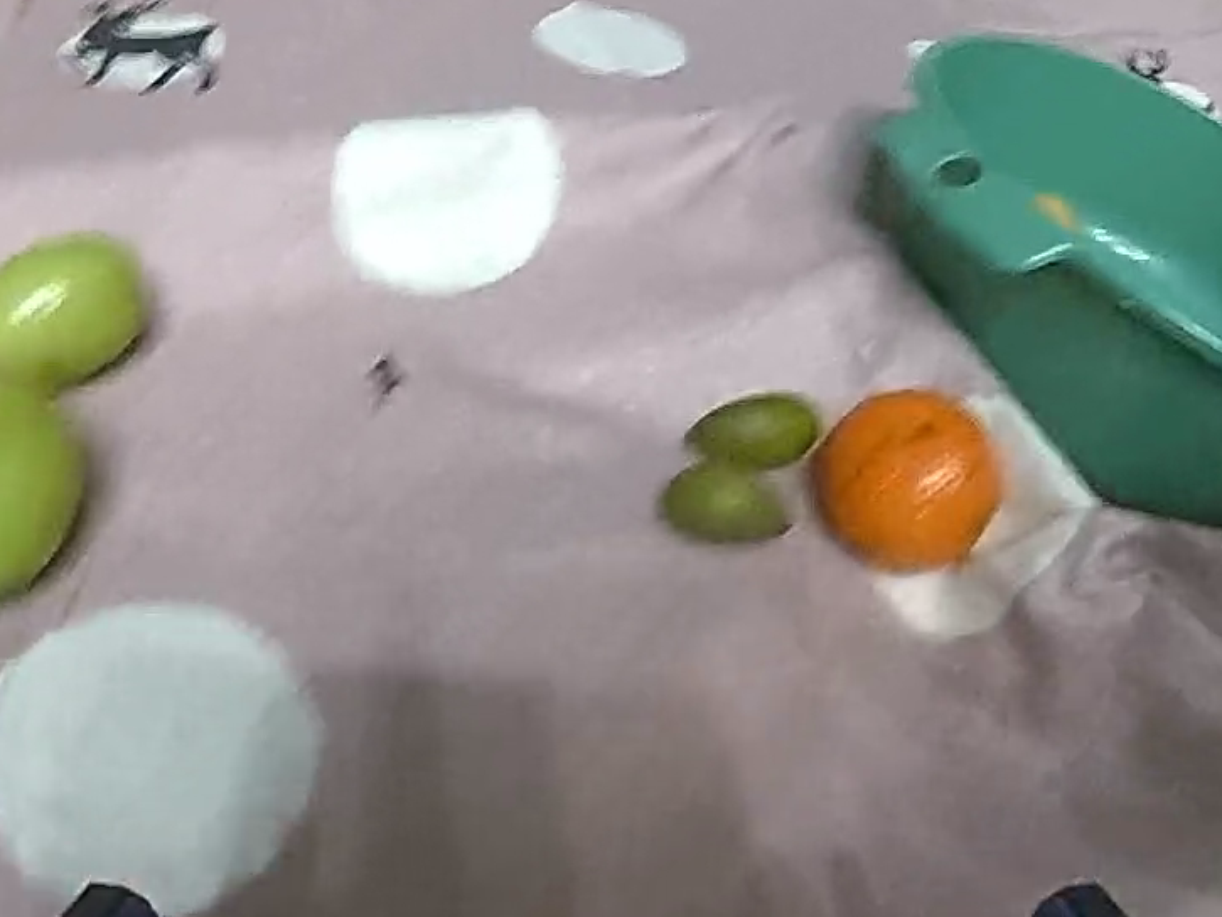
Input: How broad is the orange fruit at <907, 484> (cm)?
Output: Approximately 4.2 centimeters.
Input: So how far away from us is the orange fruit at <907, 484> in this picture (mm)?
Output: Depth: 226 millimeters.
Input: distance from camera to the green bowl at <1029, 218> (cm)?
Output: The depth is 22.4 centimeters.
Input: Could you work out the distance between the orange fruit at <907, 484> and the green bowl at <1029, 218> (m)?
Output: Around 0.075 meters, point to point.
